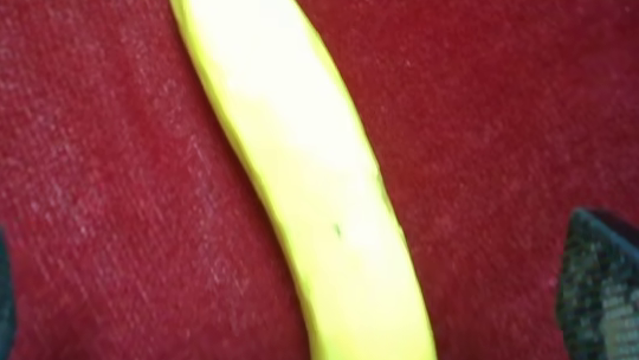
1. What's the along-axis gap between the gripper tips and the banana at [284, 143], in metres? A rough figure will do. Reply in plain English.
0.05 metres along the approach axis.
